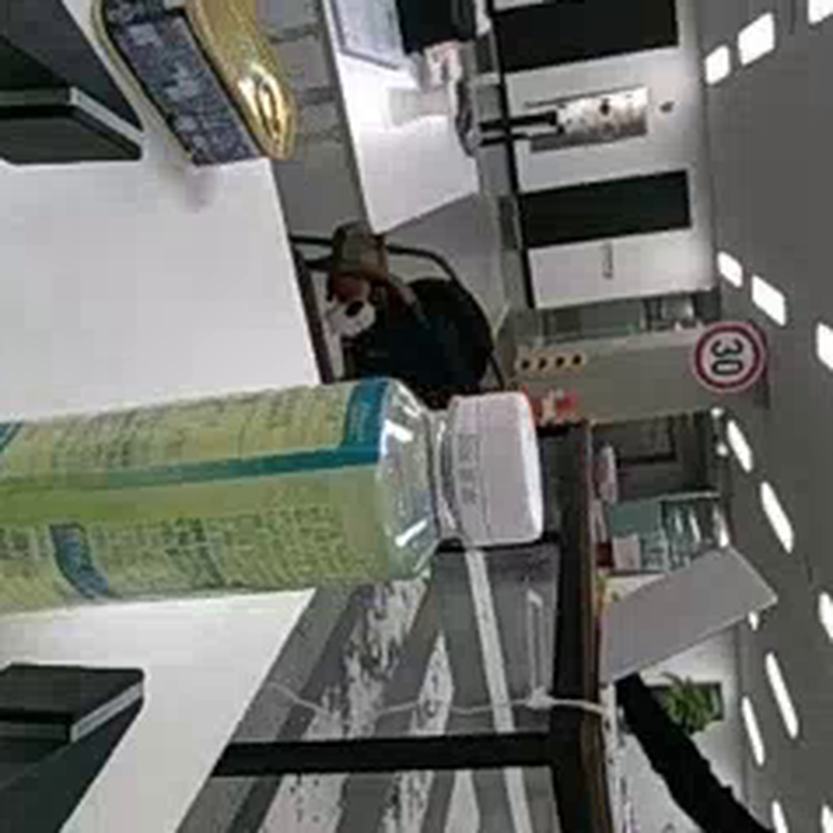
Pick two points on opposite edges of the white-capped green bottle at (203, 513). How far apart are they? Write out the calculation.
True size ≈ 4.9 cm
Endpoints: (193, 405), (211, 593)
Size in the image = √((211 - 193)² + (593 - 405)²) = 189 px
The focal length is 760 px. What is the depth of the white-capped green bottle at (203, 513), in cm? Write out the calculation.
Depth = focal length × true size / size in the image = 760 × 4.9 / 189 = 19.7 cm
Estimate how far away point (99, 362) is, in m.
0.318
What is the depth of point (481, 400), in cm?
19.7
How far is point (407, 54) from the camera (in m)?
1.418
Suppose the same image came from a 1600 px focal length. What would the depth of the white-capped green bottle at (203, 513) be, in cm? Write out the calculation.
Depth = focal length × true size / size in the image = 1600 × 4.9 / 189 = 41.5 cm
